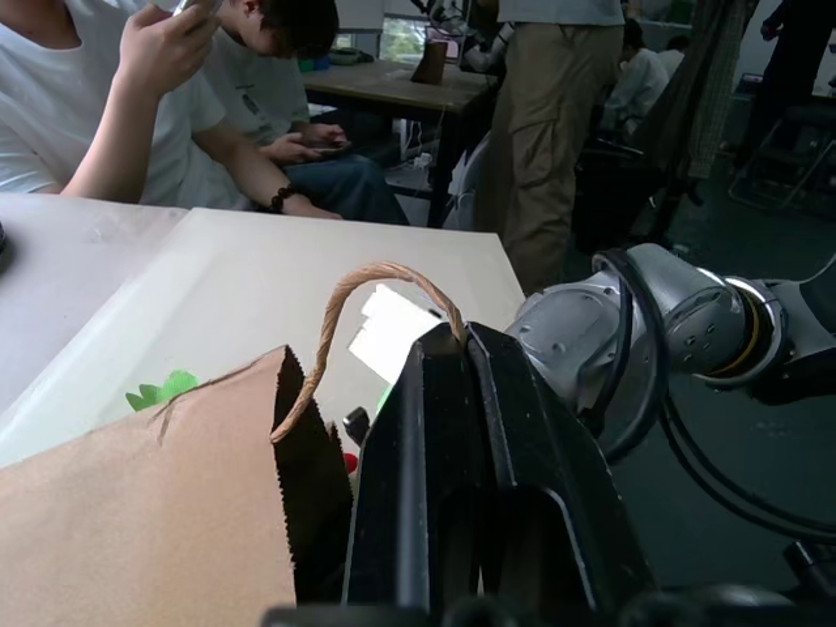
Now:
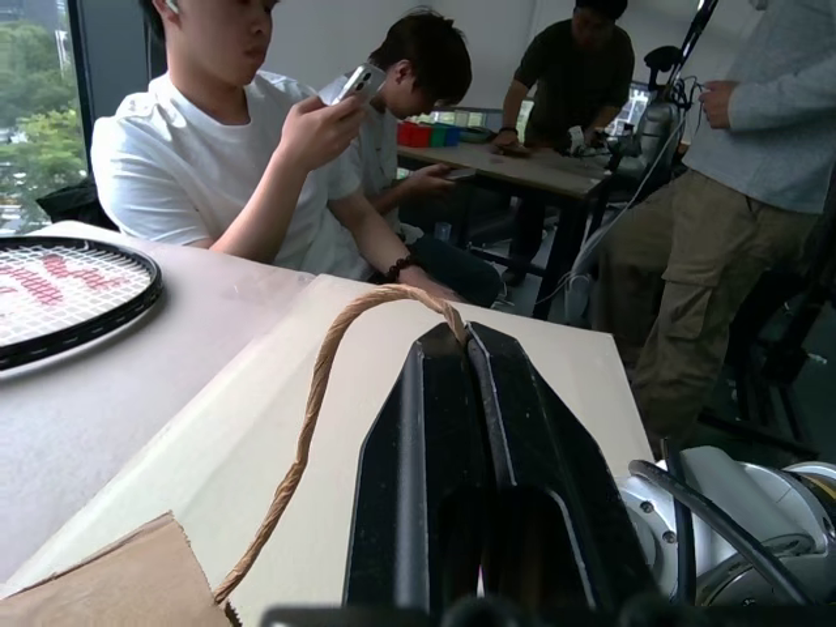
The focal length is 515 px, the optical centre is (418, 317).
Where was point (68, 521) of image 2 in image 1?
out of view
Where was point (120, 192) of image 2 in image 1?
out of view
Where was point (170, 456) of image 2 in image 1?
[49, 406]
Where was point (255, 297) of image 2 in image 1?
[122, 237]
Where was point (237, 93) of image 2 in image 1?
[58, 9]
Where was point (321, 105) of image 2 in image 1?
[162, 15]
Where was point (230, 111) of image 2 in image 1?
[53, 31]
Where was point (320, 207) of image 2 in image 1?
[185, 140]
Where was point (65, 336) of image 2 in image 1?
out of view
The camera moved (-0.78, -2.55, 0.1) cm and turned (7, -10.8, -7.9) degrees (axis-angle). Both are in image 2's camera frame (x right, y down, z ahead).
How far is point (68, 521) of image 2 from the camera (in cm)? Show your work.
Match in image 1: out of view, so can't triangulate
Depth by eye ≈ 27.6 cm
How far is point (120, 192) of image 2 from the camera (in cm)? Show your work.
Match in image 1: out of view, so can't triangulate
Depth by eye ≈ 69.8 cm
